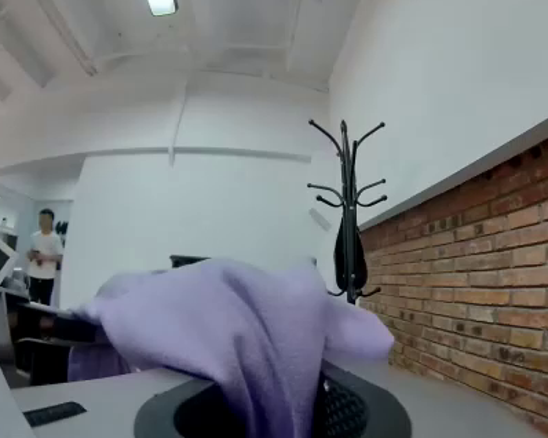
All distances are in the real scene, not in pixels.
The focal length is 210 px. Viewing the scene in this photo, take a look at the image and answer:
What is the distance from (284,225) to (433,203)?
1072 millimetres

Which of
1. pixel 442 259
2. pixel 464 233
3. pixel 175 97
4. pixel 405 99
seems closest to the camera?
pixel 464 233

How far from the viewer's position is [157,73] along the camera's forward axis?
1.906 m

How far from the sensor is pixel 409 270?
2.950 feet

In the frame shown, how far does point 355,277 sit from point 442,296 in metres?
0.412

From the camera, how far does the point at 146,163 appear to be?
1.693 m

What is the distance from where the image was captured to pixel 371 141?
113.5cm

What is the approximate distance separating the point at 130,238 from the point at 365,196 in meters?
1.773

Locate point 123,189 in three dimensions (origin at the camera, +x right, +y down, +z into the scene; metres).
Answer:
(-1.324, -0.293, 1.607)

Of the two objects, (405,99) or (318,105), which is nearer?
(405,99)

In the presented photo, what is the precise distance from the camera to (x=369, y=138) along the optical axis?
1156 millimetres

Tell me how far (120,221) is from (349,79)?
2192 millimetres

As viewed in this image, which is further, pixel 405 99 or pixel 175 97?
pixel 175 97

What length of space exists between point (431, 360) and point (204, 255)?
153.9cm

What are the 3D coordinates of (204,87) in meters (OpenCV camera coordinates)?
(-0.692, -1.350, 1.912)

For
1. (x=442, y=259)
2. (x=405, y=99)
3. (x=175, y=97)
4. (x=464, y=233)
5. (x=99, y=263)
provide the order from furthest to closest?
(x=175, y=97)
(x=99, y=263)
(x=405, y=99)
(x=442, y=259)
(x=464, y=233)

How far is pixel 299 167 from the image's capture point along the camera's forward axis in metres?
1.818

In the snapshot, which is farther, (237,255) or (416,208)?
(237,255)

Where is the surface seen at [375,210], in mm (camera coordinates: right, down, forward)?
(538, -56, 1052)

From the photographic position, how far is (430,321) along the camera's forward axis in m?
0.696

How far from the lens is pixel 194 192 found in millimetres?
1668

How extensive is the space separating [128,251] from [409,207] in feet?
6.370

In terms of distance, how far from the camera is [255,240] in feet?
5.266
